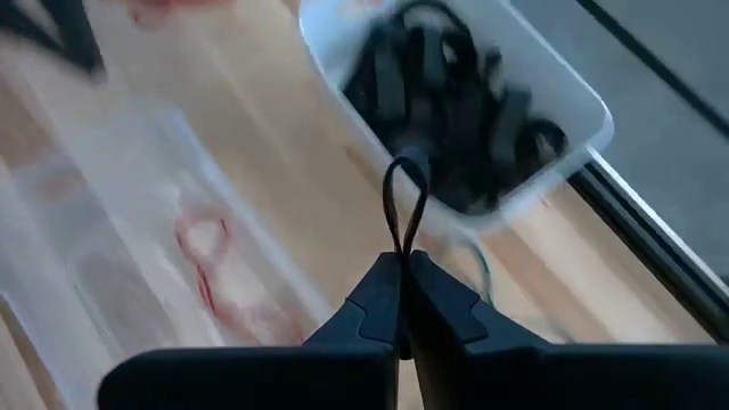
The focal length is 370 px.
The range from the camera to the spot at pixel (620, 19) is 150.7 cm.
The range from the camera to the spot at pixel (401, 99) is 26.0 cm.
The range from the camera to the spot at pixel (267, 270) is 27.4 cm.
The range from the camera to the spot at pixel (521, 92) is 25.5 cm.
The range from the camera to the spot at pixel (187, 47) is 32.8 cm.
